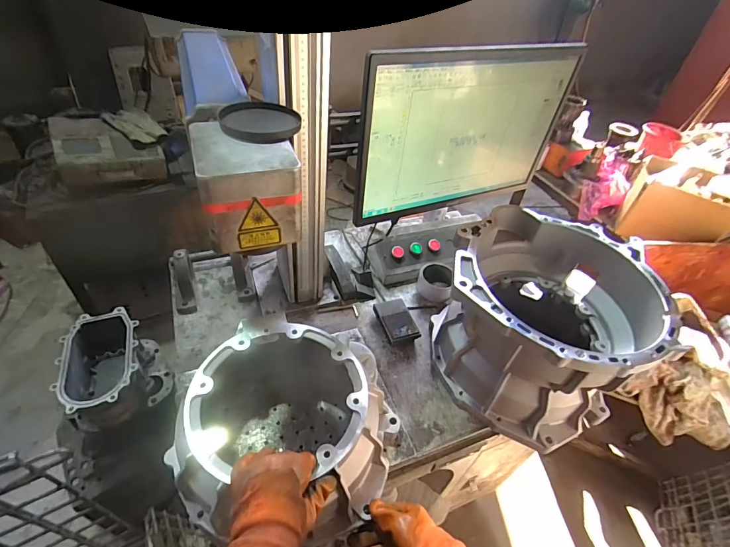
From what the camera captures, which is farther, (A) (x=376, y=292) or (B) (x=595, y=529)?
(B) (x=595, y=529)

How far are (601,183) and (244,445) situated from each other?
1981 millimetres

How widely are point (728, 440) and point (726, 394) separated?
0.526 feet

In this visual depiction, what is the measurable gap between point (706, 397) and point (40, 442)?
6.972 ft

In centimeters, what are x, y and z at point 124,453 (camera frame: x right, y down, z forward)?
(-65.9, 49.4, 104.5)

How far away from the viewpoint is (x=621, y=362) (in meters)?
0.487

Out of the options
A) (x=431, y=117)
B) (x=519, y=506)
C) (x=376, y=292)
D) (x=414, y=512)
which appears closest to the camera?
(x=414, y=512)

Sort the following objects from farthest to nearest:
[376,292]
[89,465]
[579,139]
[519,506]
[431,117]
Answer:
[579,139] → [519,506] → [89,465] → [376,292] → [431,117]

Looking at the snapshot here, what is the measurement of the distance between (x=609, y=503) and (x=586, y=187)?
1371 mm

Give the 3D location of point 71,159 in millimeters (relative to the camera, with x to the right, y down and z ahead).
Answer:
(-920, -359, 1199)

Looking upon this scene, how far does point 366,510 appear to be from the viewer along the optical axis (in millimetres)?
530

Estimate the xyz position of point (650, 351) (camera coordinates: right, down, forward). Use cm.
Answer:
(38.1, 10.5, 50.9)

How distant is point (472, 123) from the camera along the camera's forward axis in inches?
26.52

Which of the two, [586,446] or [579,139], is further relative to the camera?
[579,139]

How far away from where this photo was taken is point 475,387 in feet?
2.231

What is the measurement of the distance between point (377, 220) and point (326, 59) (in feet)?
0.981

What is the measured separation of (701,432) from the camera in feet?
3.568

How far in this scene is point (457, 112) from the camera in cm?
64.3

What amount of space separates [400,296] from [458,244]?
0.255m

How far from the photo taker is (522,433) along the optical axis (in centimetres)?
65.5

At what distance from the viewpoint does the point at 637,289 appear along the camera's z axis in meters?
0.642

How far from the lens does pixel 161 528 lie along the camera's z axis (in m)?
0.749
